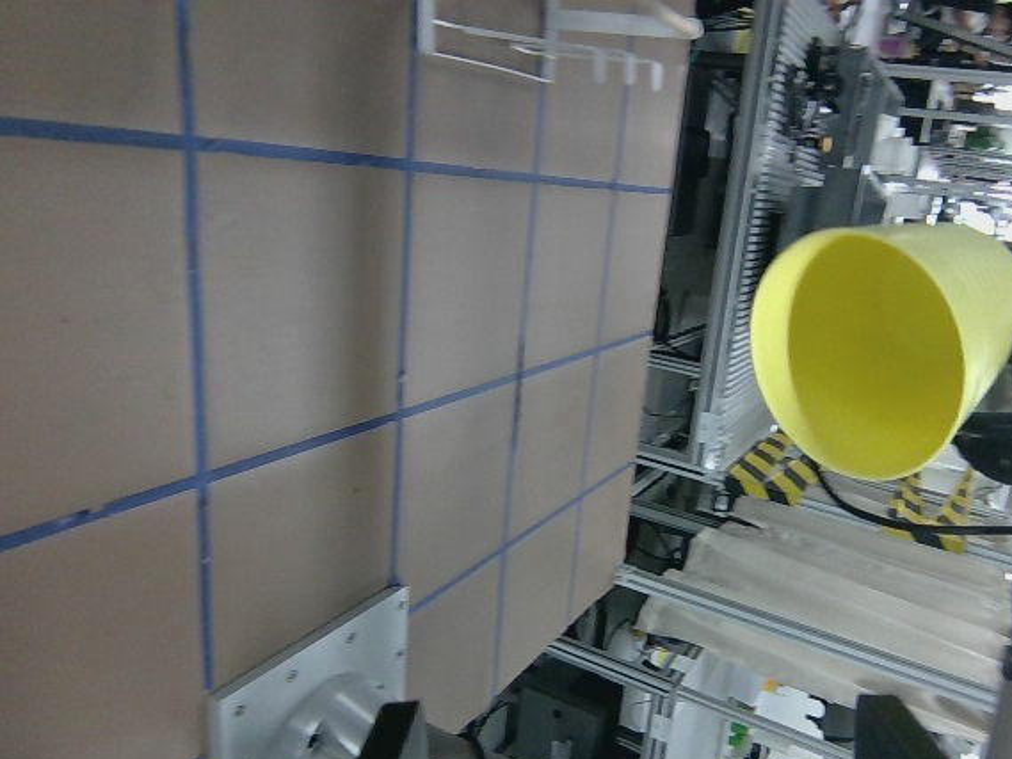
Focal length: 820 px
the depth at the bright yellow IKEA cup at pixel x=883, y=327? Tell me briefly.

The bright yellow IKEA cup at pixel x=883, y=327 is at a depth of 356 mm.

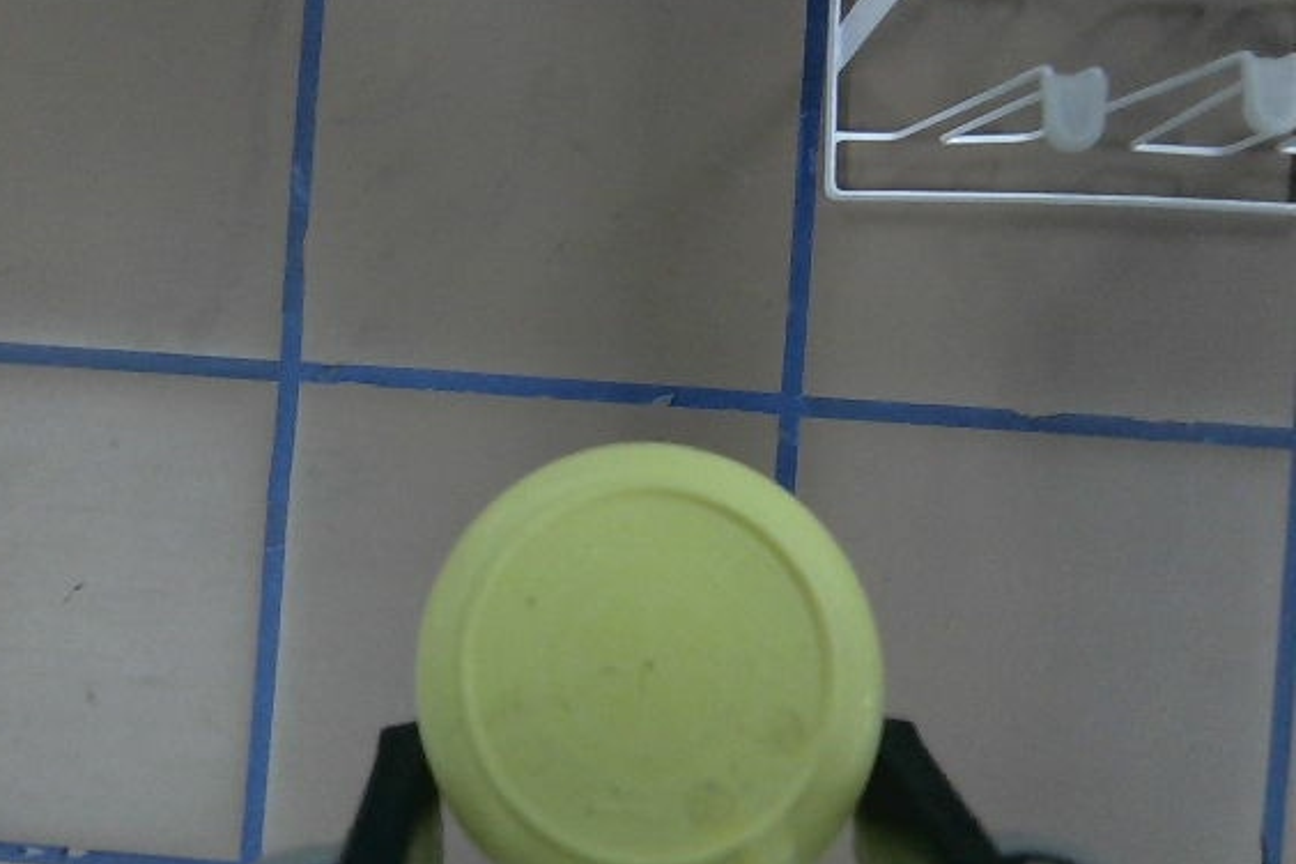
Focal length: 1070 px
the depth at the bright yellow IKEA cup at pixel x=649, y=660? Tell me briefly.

The bright yellow IKEA cup at pixel x=649, y=660 is at a depth of 131 mm.

